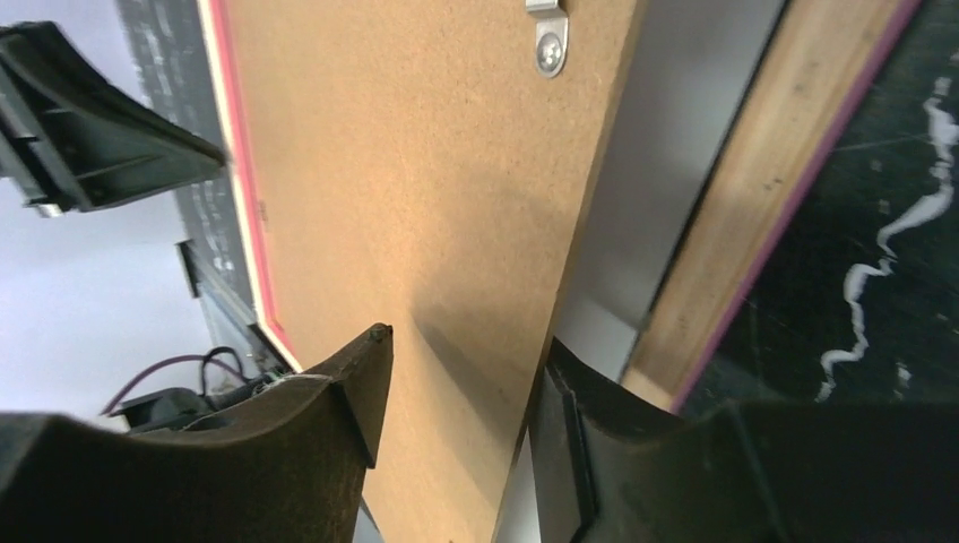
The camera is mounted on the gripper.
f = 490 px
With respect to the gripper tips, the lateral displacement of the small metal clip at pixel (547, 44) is 0.021 metres to the right.
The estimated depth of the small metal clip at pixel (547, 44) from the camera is 0.094 metres.
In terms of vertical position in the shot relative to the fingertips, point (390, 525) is further down.
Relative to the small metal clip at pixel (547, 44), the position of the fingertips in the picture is lower.
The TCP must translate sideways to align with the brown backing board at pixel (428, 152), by 0.007 metres to the left.
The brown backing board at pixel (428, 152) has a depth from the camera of 0.140 metres.
